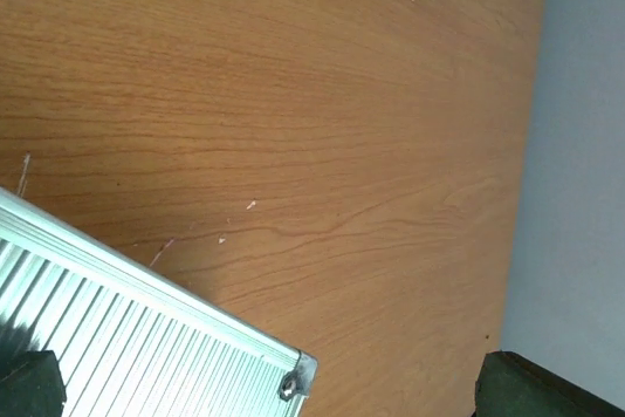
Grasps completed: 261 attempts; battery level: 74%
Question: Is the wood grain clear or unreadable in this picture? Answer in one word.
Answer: Clear

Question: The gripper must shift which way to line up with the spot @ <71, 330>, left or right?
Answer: left

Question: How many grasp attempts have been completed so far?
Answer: 261 attempts

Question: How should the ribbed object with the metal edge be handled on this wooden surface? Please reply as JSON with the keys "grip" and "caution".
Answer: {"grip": "hold it firmly by its straight metal edge", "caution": "lift it rather than dragging it, so its corner does not scratch the wood"}

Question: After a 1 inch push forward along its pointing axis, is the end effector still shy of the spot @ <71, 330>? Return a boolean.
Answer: false

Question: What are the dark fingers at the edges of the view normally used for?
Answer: They are normally used for gripping and holding objects.

